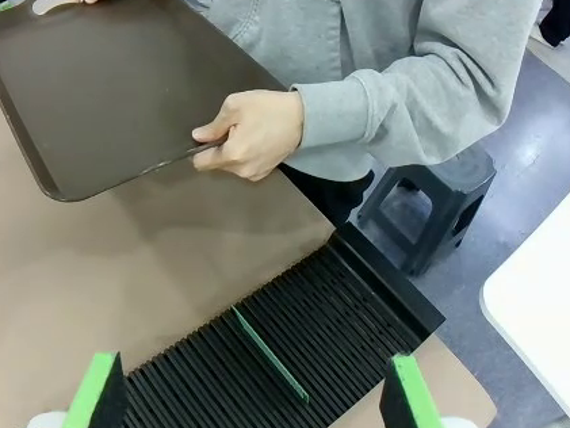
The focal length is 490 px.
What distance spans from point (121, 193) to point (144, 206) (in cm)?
4.3

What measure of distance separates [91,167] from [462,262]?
1.54 m

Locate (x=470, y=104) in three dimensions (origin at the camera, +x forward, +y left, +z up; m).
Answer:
(0.511, -0.209, 0.122)

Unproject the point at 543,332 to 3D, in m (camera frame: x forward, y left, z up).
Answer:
(0.617, -0.375, -0.166)

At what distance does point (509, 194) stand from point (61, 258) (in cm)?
189.7

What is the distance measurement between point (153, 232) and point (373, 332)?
309 mm

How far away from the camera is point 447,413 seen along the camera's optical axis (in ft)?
1.71

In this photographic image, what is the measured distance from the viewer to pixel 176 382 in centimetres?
49.3

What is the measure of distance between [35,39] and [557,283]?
841mm

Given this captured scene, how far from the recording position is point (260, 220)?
0.66m

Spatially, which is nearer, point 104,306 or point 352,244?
point 104,306

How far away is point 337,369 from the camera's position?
0.53 meters

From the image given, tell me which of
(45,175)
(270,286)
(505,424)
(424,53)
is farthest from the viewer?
(505,424)

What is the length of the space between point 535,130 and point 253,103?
230.2 centimetres

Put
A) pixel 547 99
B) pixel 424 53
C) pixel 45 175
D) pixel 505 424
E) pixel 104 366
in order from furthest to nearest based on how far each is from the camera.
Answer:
pixel 547 99 → pixel 505 424 → pixel 424 53 → pixel 45 175 → pixel 104 366

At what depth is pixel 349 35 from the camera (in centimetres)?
57.3

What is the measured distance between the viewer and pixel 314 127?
1.586 feet

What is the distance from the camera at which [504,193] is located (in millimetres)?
1978

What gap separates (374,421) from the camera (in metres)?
0.50

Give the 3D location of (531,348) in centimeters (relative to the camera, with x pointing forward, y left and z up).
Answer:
(59.9, -34.6, -18.3)

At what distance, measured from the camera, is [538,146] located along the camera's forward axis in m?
2.23

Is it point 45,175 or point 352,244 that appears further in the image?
point 352,244

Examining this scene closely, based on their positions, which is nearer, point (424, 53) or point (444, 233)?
point (424, 53)
